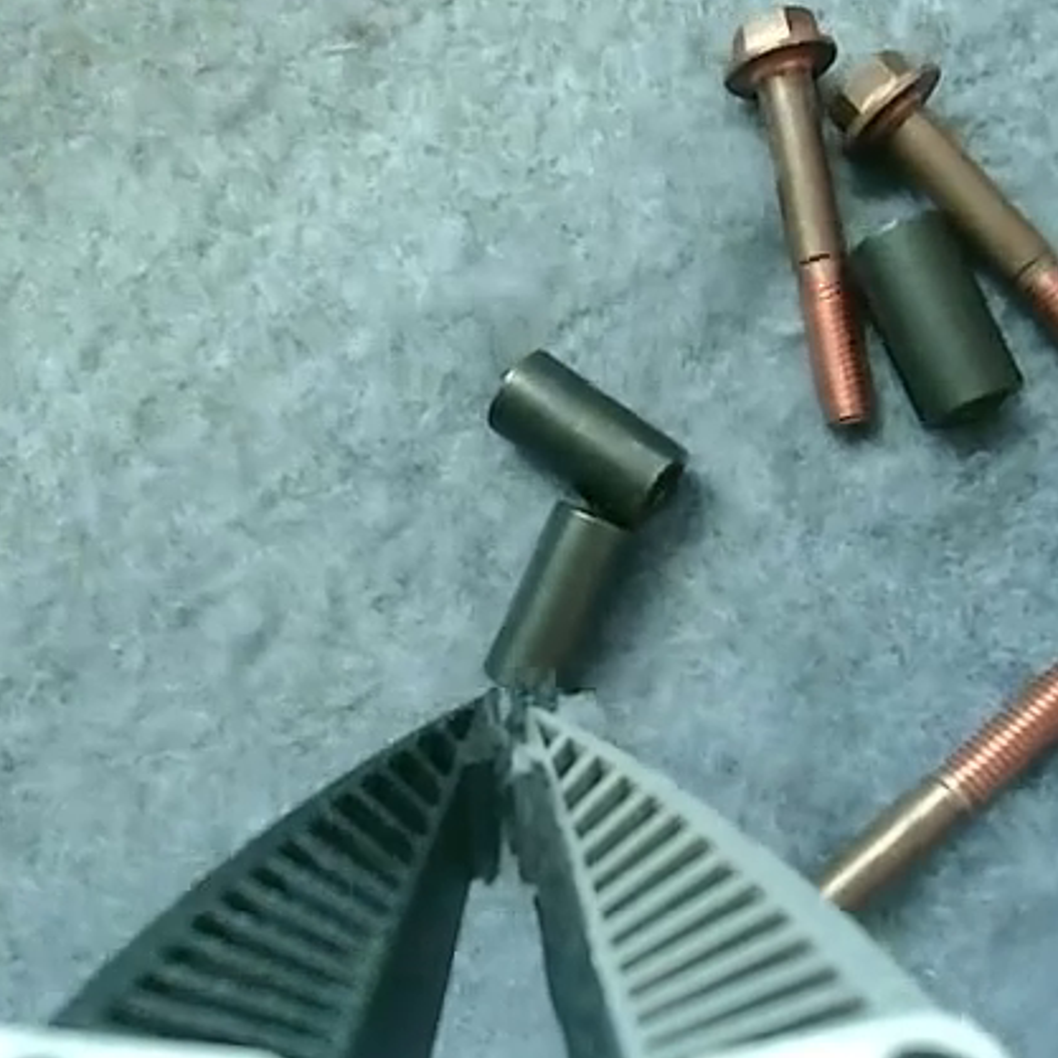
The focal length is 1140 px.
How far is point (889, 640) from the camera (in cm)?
20.1
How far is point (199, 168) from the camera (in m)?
0.245
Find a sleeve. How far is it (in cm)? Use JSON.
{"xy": [572, 594], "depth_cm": 20.1}
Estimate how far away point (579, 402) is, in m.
0.204
